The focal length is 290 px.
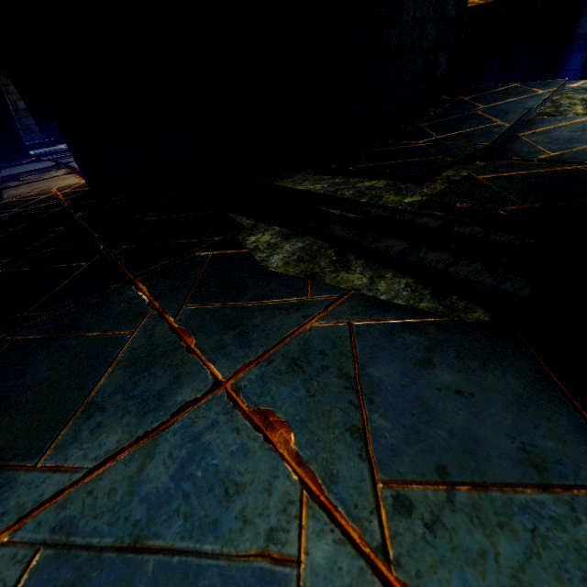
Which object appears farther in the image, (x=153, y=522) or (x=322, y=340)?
(x=322, y=340)

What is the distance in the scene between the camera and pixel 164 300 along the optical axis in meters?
1.54

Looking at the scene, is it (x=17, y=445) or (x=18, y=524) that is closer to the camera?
(x=18, y=524)

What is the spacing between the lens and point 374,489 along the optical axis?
2.36 ft

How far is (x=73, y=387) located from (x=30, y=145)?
17826 mm

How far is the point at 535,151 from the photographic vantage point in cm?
266

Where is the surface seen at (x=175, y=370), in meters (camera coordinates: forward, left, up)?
(1.13, 0.45, -0.29)

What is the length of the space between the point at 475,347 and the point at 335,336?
0.49 m

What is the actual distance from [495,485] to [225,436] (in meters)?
0.71

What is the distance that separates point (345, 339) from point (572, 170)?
198cm

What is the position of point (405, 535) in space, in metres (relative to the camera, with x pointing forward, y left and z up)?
(0.64, -0.25, -0.53)

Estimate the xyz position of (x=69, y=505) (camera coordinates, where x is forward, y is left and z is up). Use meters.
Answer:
(0.78, 0.60, -0.57)

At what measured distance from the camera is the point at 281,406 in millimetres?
940

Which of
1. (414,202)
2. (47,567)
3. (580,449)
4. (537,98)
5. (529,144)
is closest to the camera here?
(47,567)

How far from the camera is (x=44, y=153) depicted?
10758 mm

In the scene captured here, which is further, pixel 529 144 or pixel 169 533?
pixel 529 144

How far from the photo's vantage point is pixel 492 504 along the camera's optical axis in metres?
0.67

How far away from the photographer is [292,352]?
3.69ft

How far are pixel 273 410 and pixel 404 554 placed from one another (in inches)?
18.4

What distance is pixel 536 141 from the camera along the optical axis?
9.14ft

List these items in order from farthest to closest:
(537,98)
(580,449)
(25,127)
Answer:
(25,127)
(537,98)
(580,449)

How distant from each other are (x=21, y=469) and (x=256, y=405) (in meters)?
0.72

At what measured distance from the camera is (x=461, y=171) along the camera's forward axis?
222 cm
